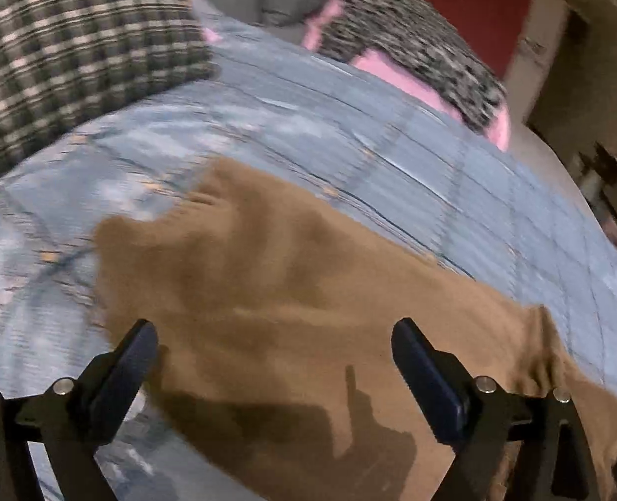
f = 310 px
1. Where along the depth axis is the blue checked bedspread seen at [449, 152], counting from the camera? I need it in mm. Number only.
508
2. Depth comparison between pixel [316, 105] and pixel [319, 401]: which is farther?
pixel [316, 105]
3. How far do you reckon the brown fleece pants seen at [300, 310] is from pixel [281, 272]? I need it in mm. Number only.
28
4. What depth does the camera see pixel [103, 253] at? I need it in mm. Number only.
152
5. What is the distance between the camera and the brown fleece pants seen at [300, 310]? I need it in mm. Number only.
188
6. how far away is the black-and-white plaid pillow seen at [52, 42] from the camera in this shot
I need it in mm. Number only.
181
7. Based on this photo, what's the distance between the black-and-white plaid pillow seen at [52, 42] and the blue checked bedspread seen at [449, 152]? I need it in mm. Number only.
630
